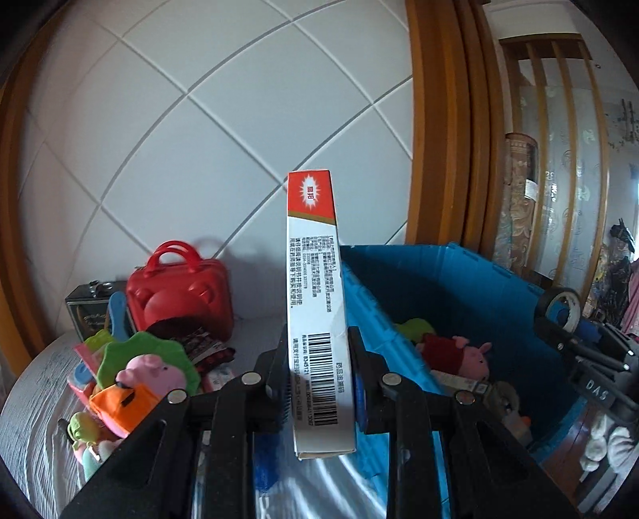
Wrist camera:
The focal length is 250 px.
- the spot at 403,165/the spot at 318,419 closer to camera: spot at 318,419
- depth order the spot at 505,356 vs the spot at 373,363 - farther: spot at 505,356
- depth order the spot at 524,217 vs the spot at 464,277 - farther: spot at 524,217
